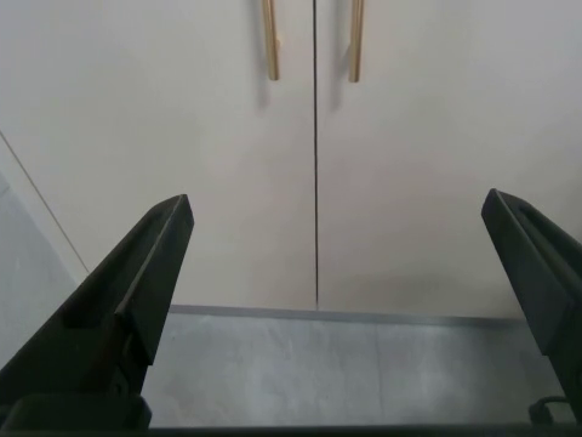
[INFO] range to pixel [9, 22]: 0.387 m
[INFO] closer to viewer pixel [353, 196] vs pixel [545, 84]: pixel [545, 84]
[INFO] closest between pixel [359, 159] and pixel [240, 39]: pixel [240, 39]
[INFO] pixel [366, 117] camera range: 0.411 m
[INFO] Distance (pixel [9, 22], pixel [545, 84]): 0.515 m
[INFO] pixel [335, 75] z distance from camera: 0.384 m
